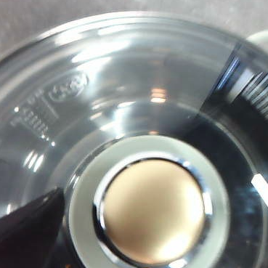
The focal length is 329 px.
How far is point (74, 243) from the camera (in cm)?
13.5
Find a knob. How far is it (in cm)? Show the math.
Location: (149, 214)
Edge pixels: (117, 248), (191, 175)
Size in the image = √((191 − 117)² + (248 − 175)²) = 104 px
Real size ≈ 4.0 cm
Depth = focal length × real size / size in the image = 329 × 4.0 / 104 = 12.7 cm
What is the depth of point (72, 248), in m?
0.138
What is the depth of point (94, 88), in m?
0.221
